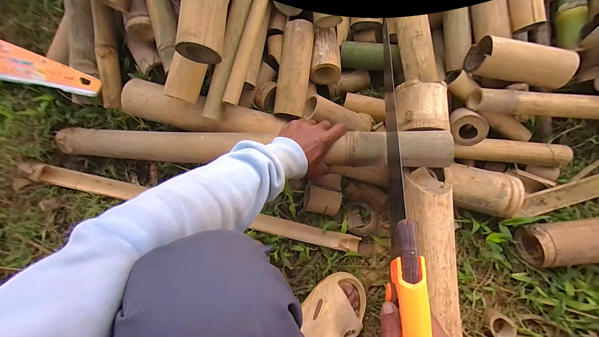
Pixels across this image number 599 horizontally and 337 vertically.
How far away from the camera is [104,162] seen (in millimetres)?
555

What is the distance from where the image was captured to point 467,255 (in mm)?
543

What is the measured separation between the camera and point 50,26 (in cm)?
63.1

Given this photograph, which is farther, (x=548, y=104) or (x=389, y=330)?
(x=548, y=104)

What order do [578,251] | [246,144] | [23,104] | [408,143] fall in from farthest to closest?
[23,104]
[578,251]
[408,143]
[246,144]

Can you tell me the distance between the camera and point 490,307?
51.9 centimetres

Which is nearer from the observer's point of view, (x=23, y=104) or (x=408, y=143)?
(x=408, y=143)

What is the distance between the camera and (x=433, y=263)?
399 millimetres

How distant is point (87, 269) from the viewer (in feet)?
0.552

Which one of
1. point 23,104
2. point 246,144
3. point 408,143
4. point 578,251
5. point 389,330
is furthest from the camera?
point 23,104

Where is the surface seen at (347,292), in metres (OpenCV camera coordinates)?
(0.094, 0.241, 0.493)

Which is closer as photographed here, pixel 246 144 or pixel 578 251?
pixel 246 144

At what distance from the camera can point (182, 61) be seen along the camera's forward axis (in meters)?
0.452

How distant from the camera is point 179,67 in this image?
45.1 cm

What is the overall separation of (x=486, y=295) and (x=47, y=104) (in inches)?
40.69

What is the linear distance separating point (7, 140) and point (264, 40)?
24.31 inches

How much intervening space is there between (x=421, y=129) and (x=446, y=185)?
10.5 centimetres

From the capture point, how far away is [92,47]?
55.1 centimetres

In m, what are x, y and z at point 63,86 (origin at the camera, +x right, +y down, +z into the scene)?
(-0.503, -0.175, 0.538)

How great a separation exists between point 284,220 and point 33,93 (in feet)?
2.078

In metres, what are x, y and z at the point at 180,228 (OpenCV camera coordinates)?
(-0.112, 0.057, 0.238)

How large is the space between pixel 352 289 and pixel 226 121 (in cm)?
42.0

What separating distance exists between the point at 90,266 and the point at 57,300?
25 millimetres
